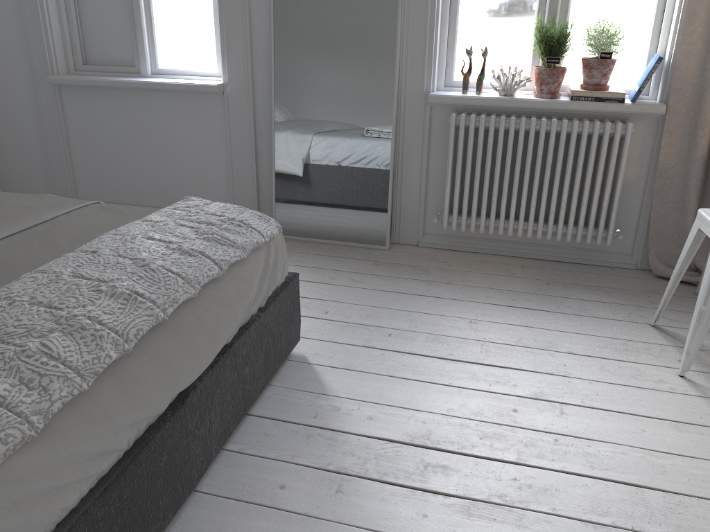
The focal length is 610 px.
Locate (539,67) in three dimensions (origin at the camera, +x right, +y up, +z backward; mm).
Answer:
(873, 932, -2915)

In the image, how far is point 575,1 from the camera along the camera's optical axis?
2.90 m

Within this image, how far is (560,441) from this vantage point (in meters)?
1.86

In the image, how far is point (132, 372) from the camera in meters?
1.28

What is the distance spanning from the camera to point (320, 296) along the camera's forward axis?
9.10 feet

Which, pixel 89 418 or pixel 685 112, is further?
pixel 685 112

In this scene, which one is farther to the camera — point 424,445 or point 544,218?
point 544,218

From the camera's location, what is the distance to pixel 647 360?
2299 mm

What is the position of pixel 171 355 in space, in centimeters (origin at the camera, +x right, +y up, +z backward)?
(-41, -21, -139)

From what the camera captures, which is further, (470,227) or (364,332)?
(470,227)

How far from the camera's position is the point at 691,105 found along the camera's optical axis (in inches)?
108

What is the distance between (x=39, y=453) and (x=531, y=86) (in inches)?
108

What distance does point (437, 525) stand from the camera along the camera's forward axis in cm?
155

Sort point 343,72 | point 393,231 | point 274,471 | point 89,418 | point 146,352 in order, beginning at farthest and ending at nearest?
point 393,231 > point 343,72 > point 274,471 > point 146,352 > point 89,418

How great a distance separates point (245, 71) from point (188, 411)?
7.45ft

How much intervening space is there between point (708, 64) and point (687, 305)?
105 cm

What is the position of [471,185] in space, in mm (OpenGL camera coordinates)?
(613, 409, -3224)

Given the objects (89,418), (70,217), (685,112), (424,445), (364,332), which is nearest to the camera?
(89,418)

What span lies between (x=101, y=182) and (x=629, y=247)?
3085 millimetres

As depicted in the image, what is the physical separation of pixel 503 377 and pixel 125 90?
8.84 ft

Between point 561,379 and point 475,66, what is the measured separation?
5.59 feet

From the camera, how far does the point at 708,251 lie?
2.90 metres

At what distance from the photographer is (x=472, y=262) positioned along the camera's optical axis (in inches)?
125
